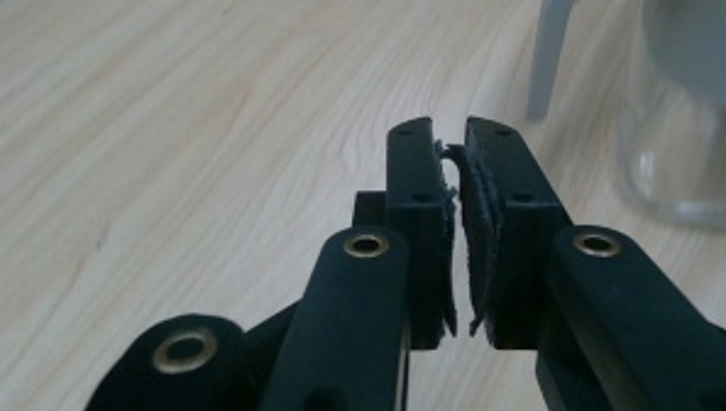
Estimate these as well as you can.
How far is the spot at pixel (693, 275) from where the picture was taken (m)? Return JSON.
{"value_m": 0.183}
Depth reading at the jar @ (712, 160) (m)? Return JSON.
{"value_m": 0.202}
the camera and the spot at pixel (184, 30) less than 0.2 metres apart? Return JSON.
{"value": false}
